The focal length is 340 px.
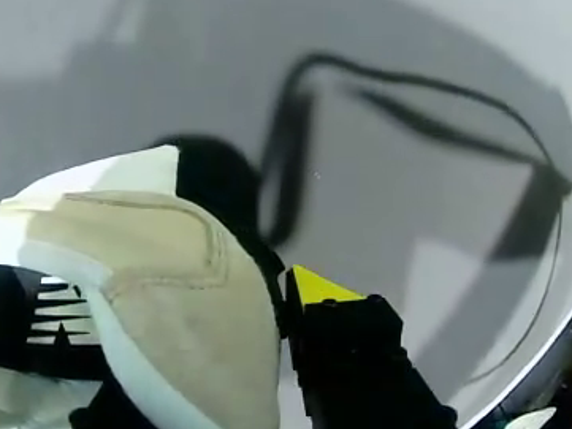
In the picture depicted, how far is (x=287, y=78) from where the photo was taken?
17.7 centimetres

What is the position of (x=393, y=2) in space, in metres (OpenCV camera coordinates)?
(0.080, -0.145, 0.194)

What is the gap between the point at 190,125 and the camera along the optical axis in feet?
0.538

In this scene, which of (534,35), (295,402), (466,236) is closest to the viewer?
(295,402)

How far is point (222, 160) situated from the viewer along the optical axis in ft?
0.564

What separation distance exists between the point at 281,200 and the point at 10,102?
0.535ft

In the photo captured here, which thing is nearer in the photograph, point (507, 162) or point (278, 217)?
point (278, 217)

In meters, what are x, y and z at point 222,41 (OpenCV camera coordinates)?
(-0.034, -0.093, 0.162)

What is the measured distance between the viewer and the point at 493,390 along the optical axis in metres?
0.308

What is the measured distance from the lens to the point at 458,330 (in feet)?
0.837

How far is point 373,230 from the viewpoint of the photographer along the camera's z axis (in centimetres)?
20.8

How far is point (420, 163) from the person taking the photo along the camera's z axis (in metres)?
0.215

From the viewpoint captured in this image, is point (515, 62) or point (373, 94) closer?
point (373, 94)

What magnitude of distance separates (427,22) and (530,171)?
0.183 meters

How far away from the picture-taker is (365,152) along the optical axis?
199 mm

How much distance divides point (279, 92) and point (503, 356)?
0.366 metres

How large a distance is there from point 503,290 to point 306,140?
0.819 feet
